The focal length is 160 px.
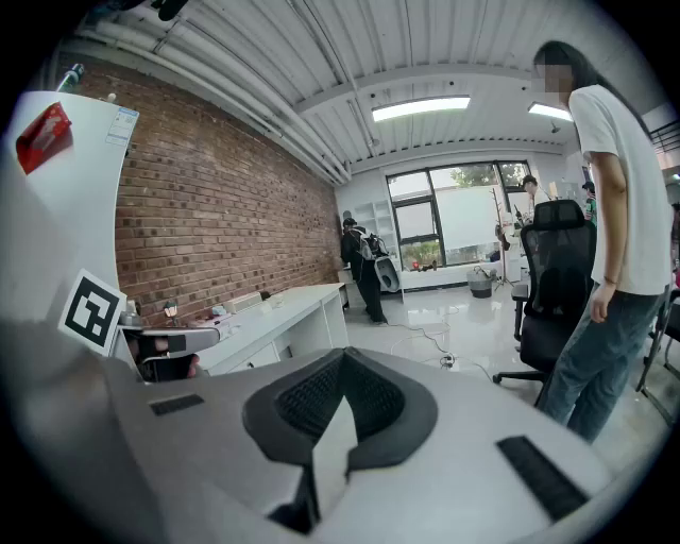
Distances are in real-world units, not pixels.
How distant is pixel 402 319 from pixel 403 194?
2.498m

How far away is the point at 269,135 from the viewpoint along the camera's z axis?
56.79 inches

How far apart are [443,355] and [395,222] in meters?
2.678

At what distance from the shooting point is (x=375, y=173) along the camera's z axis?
2971 mm

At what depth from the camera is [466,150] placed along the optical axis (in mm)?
2237

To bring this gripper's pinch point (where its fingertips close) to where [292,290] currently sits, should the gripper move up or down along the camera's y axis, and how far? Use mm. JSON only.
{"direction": "down", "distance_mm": 138}

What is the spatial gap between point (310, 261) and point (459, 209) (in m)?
3.074

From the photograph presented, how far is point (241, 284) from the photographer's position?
1.118m

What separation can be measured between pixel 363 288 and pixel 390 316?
60.0 centimetres

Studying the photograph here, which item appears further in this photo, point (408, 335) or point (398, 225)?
point (398, 225)

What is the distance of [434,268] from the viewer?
9.652 feet

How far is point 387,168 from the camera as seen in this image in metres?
2.892

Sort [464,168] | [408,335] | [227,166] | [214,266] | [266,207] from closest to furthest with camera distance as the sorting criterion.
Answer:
[214,266], [227,166], [266,207], [408,335], [464,168]

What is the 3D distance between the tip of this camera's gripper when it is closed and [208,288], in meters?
1.172

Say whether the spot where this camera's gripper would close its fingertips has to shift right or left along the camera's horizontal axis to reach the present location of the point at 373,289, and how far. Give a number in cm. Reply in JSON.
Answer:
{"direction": "right", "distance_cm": 36.3}

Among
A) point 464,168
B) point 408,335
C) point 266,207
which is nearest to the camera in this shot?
point 266,207

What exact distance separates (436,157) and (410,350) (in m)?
3.450

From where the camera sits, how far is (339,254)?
10.232ft

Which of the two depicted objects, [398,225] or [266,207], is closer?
[266,207]

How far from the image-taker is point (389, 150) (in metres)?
2.657

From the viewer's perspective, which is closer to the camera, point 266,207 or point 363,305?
point 266,207

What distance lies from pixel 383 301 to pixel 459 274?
1573mm

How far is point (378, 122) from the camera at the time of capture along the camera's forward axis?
6.113ft

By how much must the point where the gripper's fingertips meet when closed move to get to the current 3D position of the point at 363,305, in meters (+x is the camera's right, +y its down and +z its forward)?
(0.334, 0.570, 2.695)

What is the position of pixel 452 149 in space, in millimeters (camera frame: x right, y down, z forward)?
(2056, -2341, 2321)

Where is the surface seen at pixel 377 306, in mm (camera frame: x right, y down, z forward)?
(419, 470, 2038)

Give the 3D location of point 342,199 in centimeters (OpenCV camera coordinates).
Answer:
(-6.0, -151.1, 324.0)
